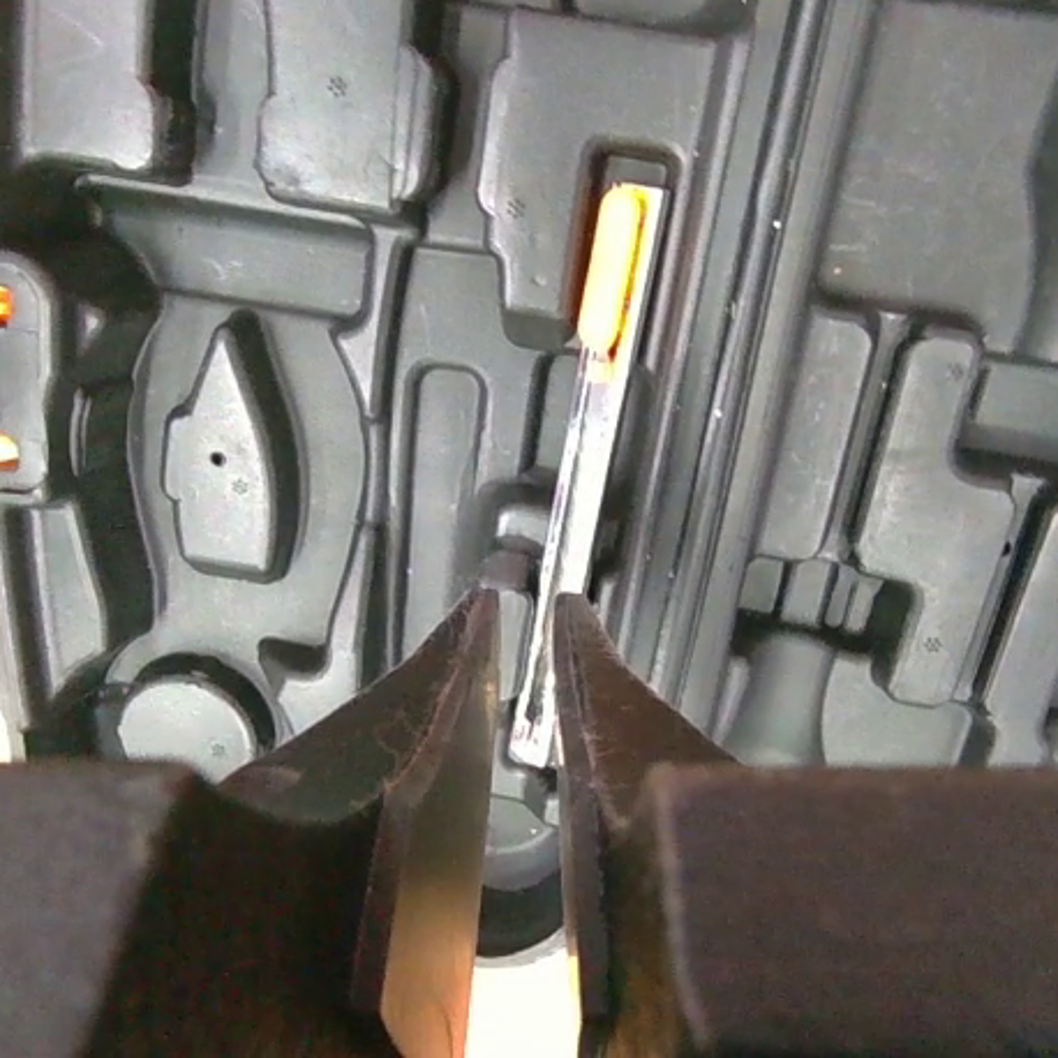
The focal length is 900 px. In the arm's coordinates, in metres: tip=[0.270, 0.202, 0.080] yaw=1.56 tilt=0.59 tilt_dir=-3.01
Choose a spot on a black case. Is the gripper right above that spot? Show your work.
Black case: pixel (964, 474)
Spot straight below the gripper: (550, 539)
Offset right in the image ≈ 0.081 m
Offset up in the image ≈ 0.016 m
Image right, in the arm's axes = (cos(yaw), sin(yaw)) = (cos(1.56), sin(1.56)) = (0.011, 1.000)
Image up, in the arm's axes = (-sin(yaw), cos(yaw)) = (-1.000, 0.011)
Move = offset right × image right + offset up × image up = 0.081 × (0.011, 1.000) + 0.016 × (-1.000, 0.011) = (-0.015, 0.081) m
New position = tip + move = (0.270, 0.202) + (-0.015, 0.081) = (0.255, 0.283) m
Length of the move = √((-0.015)² + 0.081²) = 0.082 m
Lined up (within 0.02 m)? 0.082 ≥ 0.02, so no
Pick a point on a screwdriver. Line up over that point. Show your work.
Screwdriver: pixel (629, 215)
Spot straight below the gripper: (550, 539)
Offset right in the image ≈ 0.015 m
Offset up in the image ≈ 0.063 m
Image right, in the arm's axes = (cos(yaw), sin(yaw)) = (cos(1.56), sin(1.56)) = (0.011, 1.000)
Image up, in the arm's axes = (-sin(yaw), cos(yaw)) = (-1.000, 0.011)
Move = offset right × image right + offset up × image up = 0.015 × (0.011, 1.000) + 0.063 × (-1.000, 0.011) = (-0.063, 0.016) m
New position = tip + move = (0.270, 0.202) + (-0.063, 0.016) = (0.207, 0.218) m
Length of the move = √((-0.063)² + 0.016²) = 0.065 m
Lined up before the move (within 0.02 m)? 0.065 ≥ 0.02, so no
